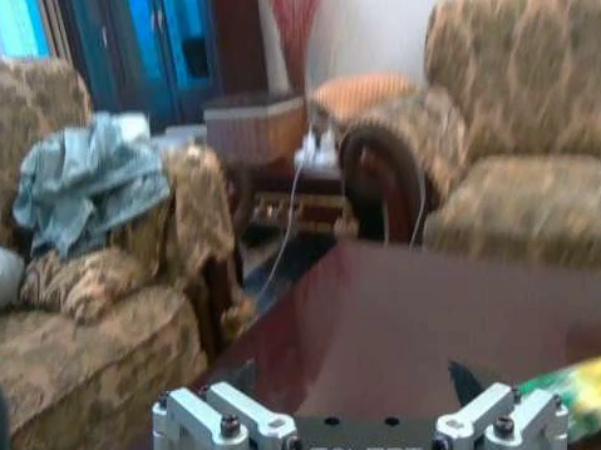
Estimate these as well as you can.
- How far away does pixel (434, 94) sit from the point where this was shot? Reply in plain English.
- The image puts pixel (434, 94) at a depth of 1.73 meters.
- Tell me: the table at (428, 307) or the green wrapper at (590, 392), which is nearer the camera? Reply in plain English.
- Looking at the table at (428, 307) and the green wrapper at (590, 392), what sits nearer the lens is the green wrapper.
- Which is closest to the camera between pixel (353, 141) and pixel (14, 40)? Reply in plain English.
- Comparing pixel (353, 141) and pixel (14, 40), the smaller distance from the camera belongs to pixel (353, 141).
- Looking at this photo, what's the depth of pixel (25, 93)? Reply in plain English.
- Pixel (25, 93) is at a depth of 1.39 meters.
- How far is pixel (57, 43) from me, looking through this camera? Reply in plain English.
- From the look of it, pixel (57, 43) is 3.13 meters from the camera.
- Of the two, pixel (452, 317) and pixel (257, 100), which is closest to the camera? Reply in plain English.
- Out of pixel (452, 317) and pixel (257, 100), closest to the camera is pixel (452, 317).
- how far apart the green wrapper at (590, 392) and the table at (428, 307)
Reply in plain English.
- A string stretched from the green wrapper at (590, 392) to the table at (428, 307) would measure 0.31 meters.
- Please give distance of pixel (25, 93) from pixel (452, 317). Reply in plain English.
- A string stretched from pixel (25, 93) to pixel (452, 317) would measure 1.42 meters.
